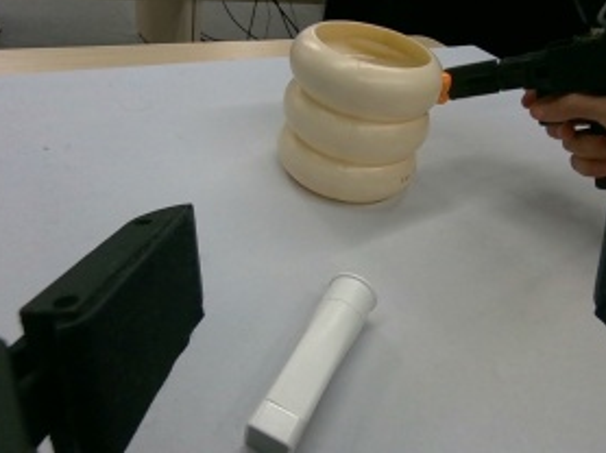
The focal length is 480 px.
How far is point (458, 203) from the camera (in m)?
0.369
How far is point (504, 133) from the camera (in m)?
0.497
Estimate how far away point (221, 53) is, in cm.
54.3
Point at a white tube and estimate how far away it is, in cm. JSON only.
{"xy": [314, 375], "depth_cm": 19.9}
